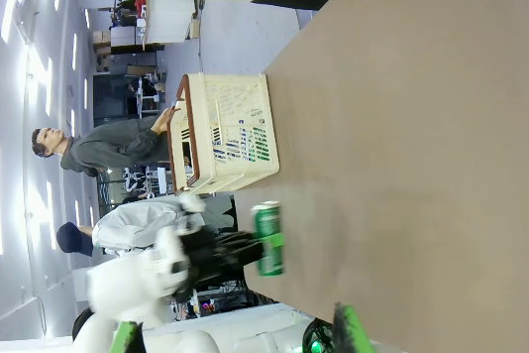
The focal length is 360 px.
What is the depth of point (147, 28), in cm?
453.8
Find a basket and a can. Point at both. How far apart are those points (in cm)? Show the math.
Basket: pixel (221, 140), depth ~ 78.9 cm
Can: pixel (267, 225), depth ~ 64.6 cm
Difference in the image plane ~ 21.1 cm
Depth difference = 78.9 - 64.6 = 14.3 cm
Total distance = sqrt(difference in the image plane**2 + depth difference**2) = sqrt(21.1**2 + 14.3**2) = 25.5 cm
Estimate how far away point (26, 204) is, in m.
3.599
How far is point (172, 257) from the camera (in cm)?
55.8
